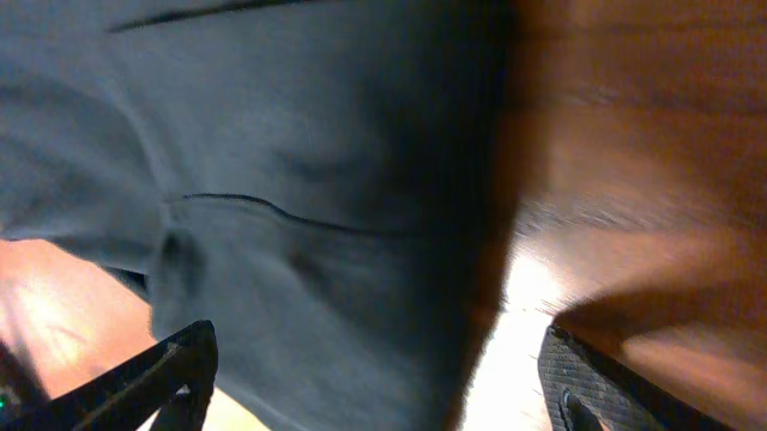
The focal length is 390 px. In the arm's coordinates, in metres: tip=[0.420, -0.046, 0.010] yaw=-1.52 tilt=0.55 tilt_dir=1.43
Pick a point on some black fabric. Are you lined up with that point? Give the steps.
Black fabric: at (318, 247)
Spot straight below the gripper: (413, 319)
Error right in the image: about -0.032 m
Error up in the image: about 0.016 m
Image right, in the arm's axes = (cos(yaw), sin(yaw)) = (cos(-1.52), sin(-1.52)) = (0.051, -0.999)
Image up, in the arm's axes = (-sin(yaw), cos(yaw)) = (0.999, 0.051)
Move = error right * image right + error up * image up = -0.032 * (0.051, -0.999) + 0.016 * (0.999, 0.051) = (0.014, 0.033) m
Target = tip + move = (0.420, -0.046) + (0.014, 0.033) = (0.434, -0.013) m
Distance to move = sqrt(0.014^2 + 0.033^2) = 0.036 m
Lined up (within 0.02 m)? 0.036 >= 0.02, so no
